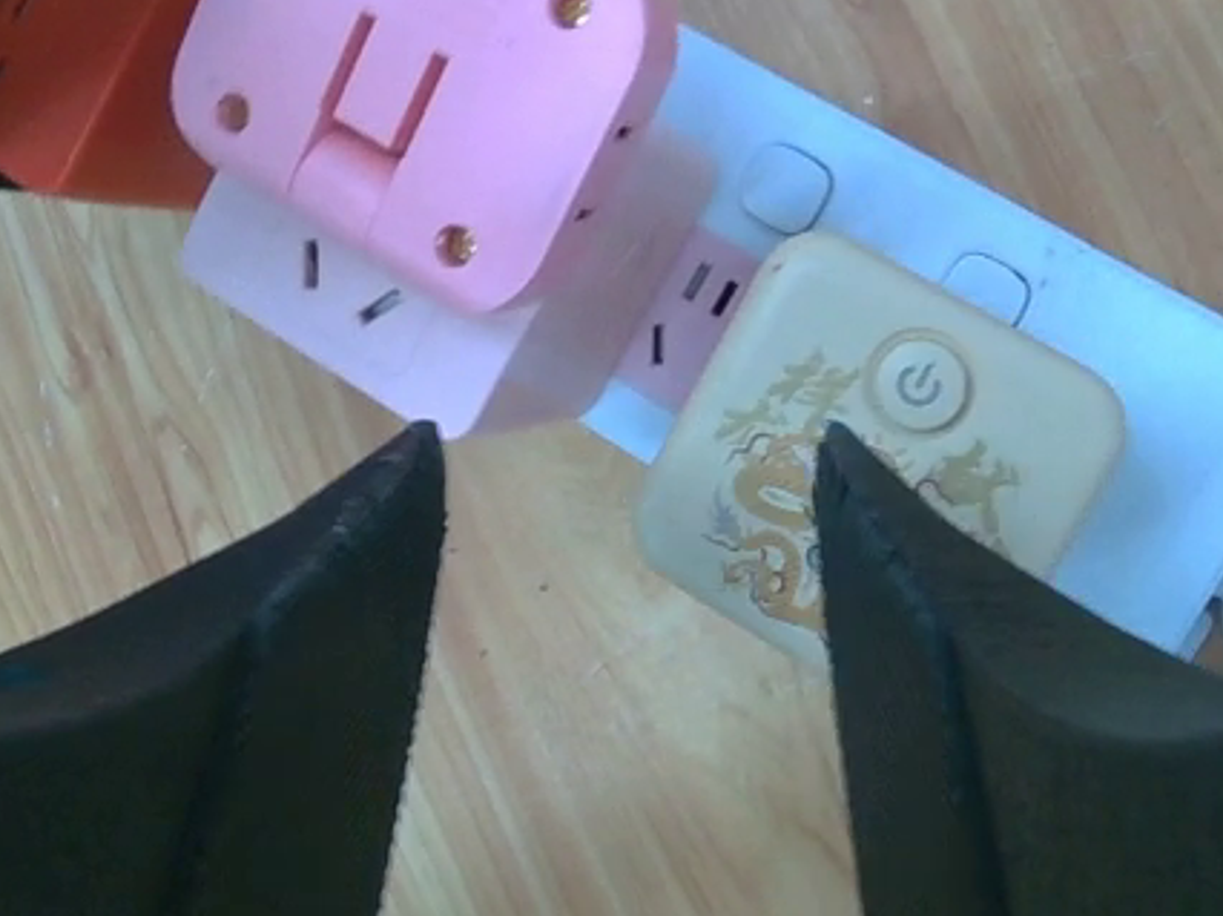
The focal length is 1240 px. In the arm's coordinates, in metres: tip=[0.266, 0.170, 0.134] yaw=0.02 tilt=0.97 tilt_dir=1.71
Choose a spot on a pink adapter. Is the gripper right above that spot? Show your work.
Pink adapter: pixel (423, 73)
Going straight down, the gripper lands at: (678, 441)
Error right in the image ≈ -0.032 m
Error up in the image ≈ 0.051 m
Image right, in the arm's axes = (cos(yaw), sin(yaw)) = (cos(0.02), sin(0.02)) = (1.000, 0.020)
Image up, in the arm's axes = (-sin(yaw), cos(yaw)) = (-0.020, 1.000)
Move = error right · image right + error up · image up = -0.032 · (1.000, 0.020) + 0.051 · (-0.020, 1.000) = (-0.033, 0.050) m
Goal = tip + move = (0.266, 0.170) + (-0.033, 0.050) = (0.233, 0.220) m
Distance to move = √((-0.033)² + 0.050²) = 0.060 m
Lined up (within 0.02 m)? 0.060 ≥ 0.02, so no
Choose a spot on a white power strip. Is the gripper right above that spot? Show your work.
White power strip: pixel (1218, 389)
Going straight down, the gripper lands at: (678, 441)
Error right in the image ≈ 0.087 m
Error up in the image ≈ 0.007 m
Image right, in the arm's axes = (cos(yaw), sin(yaw)) = (cos(0.02), sin(0.02)) = (1.000, 0.020)
Image up, in the arm's axes = (-sin(yaw), cos(yaw)) = (-0.020, 1.000)
Move = error right · image right + error up · image up = 0.087 · (1.000, 0.020) + 0.007 · (-0.020, 1.000) = (0.087, 0.009) m
Goal = tip + move = (0.266, 0.170) + (0.087, 0.009) = (0.353, 0.179) m
Distance to move = √(0.087² + 0.009²) = 0.087 m
Lined up (within 0.02 m)? 0.087 ≥ 0.02, so no
